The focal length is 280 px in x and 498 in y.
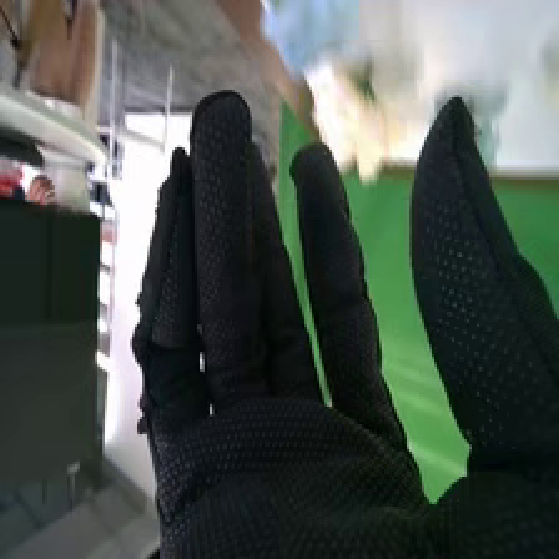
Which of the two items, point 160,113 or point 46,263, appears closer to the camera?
point 46,263

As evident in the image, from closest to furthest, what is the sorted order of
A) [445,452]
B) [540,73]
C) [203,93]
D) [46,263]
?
[540,73] → [46,263] → [445,452] → [203,93]

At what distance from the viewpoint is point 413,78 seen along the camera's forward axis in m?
0.201

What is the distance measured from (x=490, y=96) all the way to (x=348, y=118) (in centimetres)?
10.5

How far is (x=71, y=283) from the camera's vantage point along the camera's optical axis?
68.2 centimetres

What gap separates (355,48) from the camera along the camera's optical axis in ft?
0.620

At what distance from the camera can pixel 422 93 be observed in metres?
0.210

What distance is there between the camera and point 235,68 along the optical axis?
7.547 ft

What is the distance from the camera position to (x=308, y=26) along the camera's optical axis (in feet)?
0.382

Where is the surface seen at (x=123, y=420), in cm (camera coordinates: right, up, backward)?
(-187.4, -95.0, -330.6)

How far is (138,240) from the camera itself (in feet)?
10.519

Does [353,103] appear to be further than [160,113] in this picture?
No

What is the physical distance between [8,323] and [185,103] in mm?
2501

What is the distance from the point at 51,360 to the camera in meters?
0.656

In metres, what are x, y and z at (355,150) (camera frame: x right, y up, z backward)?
(0.051, 0.049, -0.195)

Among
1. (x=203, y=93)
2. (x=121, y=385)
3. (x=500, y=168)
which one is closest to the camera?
(x=500, y=168)

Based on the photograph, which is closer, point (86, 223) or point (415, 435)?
point (86, 223)

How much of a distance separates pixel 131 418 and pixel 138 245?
1.130 meters

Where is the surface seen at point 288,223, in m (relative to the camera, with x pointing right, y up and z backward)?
(0.030, 0.151, -1.397)

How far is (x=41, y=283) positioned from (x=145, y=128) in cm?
288.6

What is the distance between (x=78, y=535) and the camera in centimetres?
287.2

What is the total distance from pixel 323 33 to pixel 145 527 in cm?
365.0

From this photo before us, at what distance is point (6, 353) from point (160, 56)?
2086 millimetres
